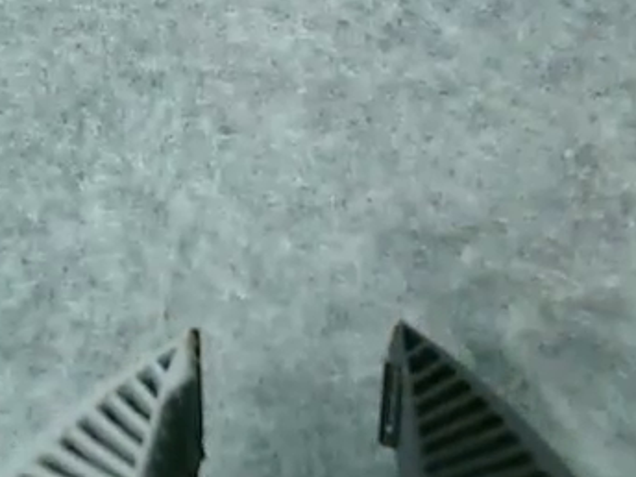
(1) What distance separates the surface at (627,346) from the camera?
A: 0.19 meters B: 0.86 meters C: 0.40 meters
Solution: A
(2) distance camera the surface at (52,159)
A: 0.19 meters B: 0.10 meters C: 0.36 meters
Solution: A
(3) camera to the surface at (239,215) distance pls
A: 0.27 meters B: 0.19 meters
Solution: B
